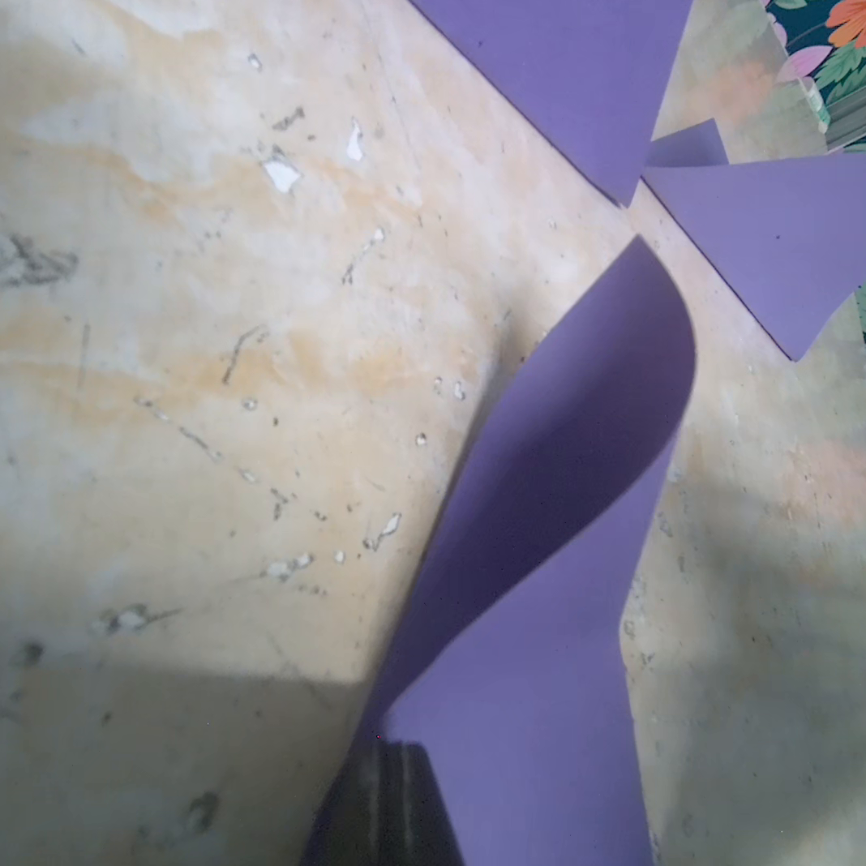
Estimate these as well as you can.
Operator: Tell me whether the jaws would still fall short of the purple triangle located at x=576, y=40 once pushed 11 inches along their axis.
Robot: no
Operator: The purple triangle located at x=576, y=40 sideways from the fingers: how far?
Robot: 2.3 inches to the right
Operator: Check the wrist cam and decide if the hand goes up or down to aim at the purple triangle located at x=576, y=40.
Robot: up
